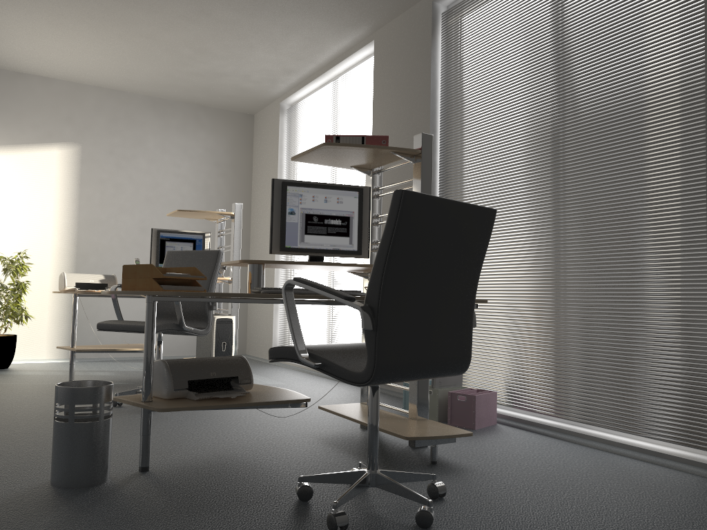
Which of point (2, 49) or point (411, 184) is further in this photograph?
point (2, 49)

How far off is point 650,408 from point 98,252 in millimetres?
5659

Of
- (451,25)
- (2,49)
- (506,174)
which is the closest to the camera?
(506,174)

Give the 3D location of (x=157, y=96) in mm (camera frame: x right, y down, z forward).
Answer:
(-2244, -1928, 6994)

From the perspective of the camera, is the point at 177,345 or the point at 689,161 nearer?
the point at 689,161

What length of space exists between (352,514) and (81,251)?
546 cm

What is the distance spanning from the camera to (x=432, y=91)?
14.7 feet

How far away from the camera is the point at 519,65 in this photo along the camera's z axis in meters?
3.79

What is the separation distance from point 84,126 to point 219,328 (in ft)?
10.2

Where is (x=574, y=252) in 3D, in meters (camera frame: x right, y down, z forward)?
(1.22, -0.07, 3.37)

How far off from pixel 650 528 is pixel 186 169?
626cm

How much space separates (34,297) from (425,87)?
4537 millimetres

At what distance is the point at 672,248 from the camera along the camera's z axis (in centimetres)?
287

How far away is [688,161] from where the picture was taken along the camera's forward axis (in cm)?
283

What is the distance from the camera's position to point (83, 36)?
543 cm

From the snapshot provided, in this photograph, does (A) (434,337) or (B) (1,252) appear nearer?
(A) (434,337)

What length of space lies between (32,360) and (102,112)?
274cm

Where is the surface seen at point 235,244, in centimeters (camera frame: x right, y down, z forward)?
(-105, -18, 547)

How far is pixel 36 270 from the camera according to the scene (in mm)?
6337

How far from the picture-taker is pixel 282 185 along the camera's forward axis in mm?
3032

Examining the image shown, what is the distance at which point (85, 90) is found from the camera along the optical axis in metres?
6.64

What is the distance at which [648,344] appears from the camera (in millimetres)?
2955

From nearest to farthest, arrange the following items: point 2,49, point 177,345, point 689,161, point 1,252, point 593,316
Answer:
point 689,161 < point 593,316 < point 2,49 < point 1,252 < point 177,345
